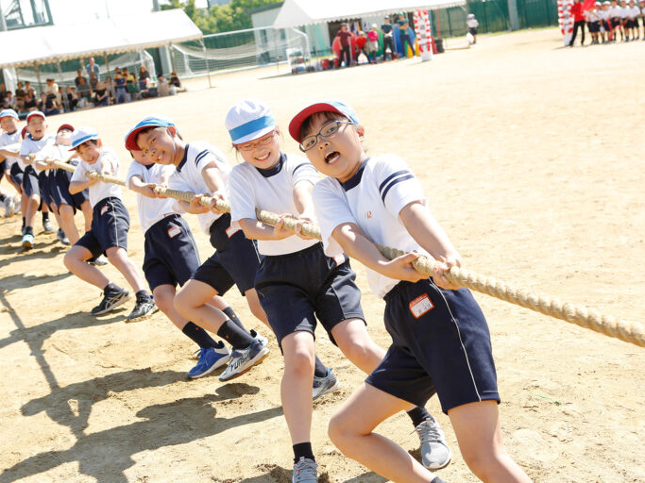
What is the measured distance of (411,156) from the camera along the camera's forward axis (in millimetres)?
12109

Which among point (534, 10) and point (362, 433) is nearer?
point (362, 433)

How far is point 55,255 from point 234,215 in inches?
261

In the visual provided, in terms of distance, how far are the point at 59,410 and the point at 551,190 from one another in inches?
234

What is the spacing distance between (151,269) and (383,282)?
2.99 meters

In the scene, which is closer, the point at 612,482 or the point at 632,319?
the point at 612,482

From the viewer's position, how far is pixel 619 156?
9.76 meters

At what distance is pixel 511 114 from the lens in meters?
14.4

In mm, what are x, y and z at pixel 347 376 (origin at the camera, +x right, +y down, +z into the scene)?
(157, 869, 4850)

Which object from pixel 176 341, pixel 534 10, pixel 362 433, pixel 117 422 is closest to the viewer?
pixel 362 433

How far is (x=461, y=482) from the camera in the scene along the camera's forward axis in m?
3.46

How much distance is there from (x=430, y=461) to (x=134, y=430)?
1938 millimetres

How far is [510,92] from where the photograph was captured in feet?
57.4

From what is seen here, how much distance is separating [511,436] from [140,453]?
6.70 feet

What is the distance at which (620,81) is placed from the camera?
16.5 metres

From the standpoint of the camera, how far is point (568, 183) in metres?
8.82

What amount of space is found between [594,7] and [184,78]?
22847mm

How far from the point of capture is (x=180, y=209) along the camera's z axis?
5.02 metres

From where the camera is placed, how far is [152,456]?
4211 millimetres

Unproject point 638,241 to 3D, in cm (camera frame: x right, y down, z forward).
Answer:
(275, 0, 654)

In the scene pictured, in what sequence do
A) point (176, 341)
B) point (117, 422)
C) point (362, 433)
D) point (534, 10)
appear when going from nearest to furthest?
point (362, 433), point (117, 422), point (176, 341), point (534, 10)

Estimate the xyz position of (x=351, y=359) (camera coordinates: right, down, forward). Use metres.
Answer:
(0.15, 0.59, 3.77)

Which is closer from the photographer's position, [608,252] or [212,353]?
[212,353]
